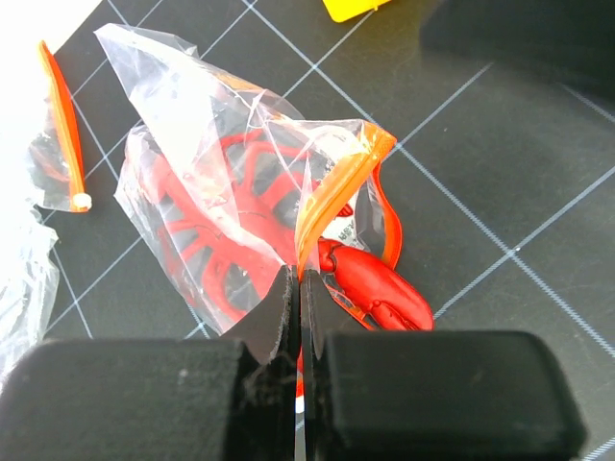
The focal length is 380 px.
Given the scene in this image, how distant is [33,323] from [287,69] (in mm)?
336

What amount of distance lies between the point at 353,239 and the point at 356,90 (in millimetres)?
125

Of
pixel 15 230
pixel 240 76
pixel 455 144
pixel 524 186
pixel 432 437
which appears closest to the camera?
pixel 432 437

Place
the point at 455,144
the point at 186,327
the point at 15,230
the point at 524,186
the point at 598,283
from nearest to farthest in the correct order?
the point at 598,283 < the point at 524,186 < the point at 455,144 < the point at 186,327 < the point at 15,230

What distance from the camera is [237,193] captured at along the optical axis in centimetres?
20.6

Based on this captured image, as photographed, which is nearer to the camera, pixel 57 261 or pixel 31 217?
pixel 31 217

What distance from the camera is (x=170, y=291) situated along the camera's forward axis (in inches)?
12.85

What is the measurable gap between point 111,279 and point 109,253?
0.086ft

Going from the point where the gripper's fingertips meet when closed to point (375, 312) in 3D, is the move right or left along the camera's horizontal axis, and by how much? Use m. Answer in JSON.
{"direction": "right", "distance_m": 0.046}

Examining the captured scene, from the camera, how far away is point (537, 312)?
0.748 ft

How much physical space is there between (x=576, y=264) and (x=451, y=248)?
72 millimetres

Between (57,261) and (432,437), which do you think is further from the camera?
(57,261)

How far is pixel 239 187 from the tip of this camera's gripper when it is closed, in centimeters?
7.8

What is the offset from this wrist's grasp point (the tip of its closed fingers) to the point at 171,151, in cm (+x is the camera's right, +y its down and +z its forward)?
(-7.8, -6.6, 7.3)

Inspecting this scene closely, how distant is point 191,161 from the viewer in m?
0.217

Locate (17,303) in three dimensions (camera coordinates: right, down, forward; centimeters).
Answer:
(-28.6, 6.9, 36.7)

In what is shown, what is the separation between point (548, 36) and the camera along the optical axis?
0.850 ft

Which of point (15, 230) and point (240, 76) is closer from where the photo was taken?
point (240, 76)

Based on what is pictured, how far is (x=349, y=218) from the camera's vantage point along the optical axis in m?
0.267

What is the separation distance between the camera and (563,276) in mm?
227

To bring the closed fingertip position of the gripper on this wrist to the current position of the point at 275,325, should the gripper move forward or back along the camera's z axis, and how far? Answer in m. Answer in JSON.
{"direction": "back", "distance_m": 0.060}

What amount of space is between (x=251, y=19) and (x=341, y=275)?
0.270 metres

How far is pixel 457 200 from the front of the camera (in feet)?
0.847

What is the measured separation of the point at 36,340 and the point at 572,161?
46.4 centimetres

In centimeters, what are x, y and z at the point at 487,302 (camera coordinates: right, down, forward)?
(11.4, 4.4, 23.9)

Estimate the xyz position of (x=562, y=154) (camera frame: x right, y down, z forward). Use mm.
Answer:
(164, -51, 241)

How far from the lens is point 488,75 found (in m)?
0.268
